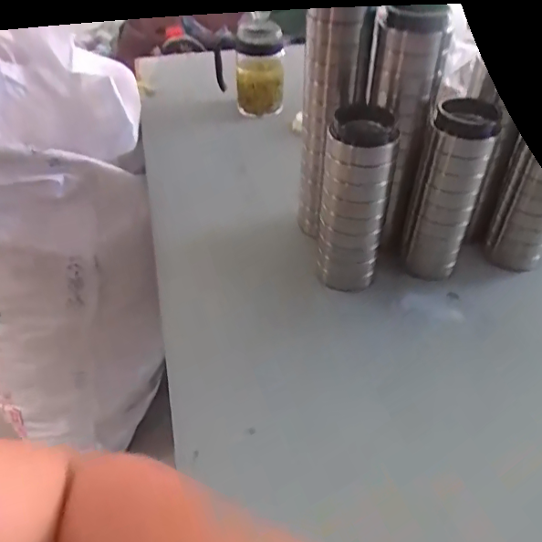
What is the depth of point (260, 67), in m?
0.813
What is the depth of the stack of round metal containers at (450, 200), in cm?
55.1
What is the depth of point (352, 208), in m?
0.508
